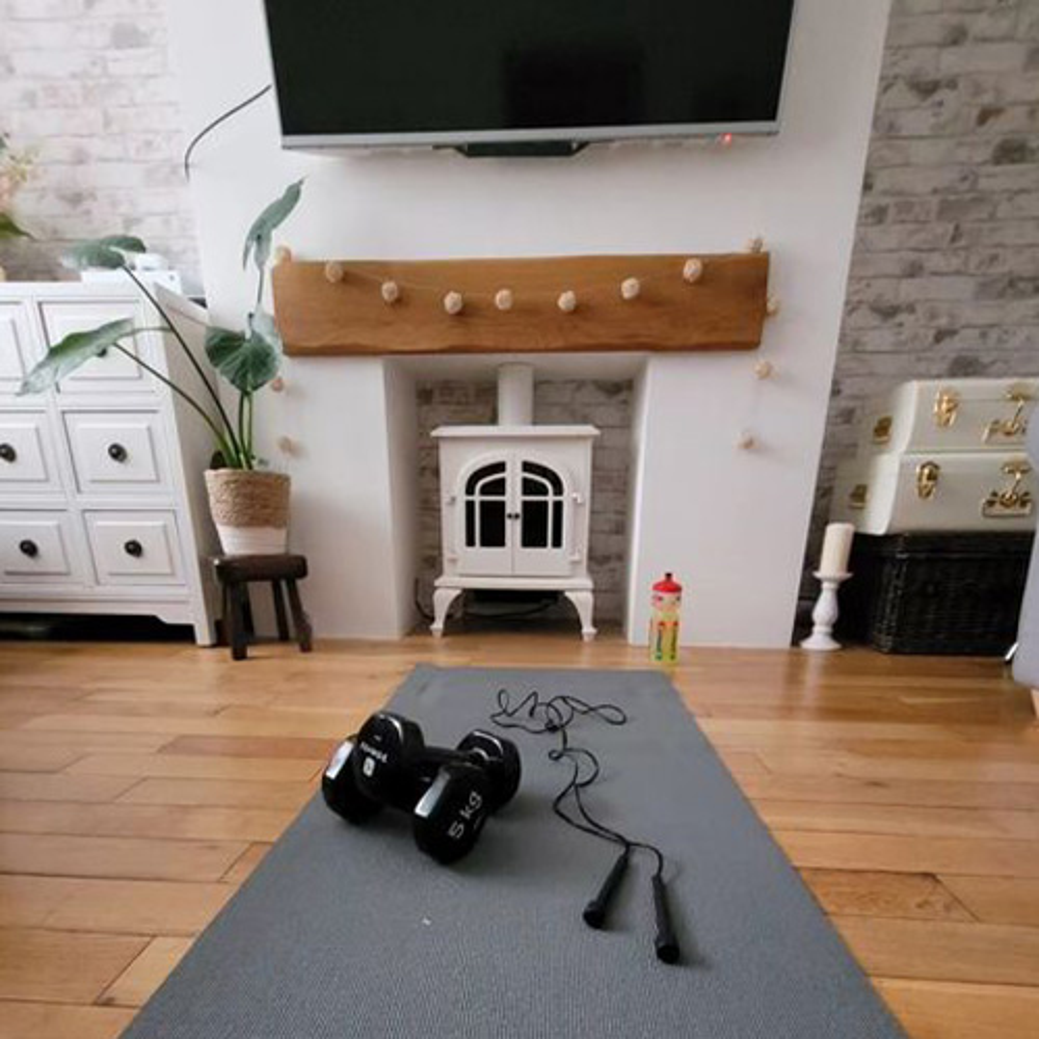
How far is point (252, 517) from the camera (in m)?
1.272
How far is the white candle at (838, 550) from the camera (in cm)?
141.6
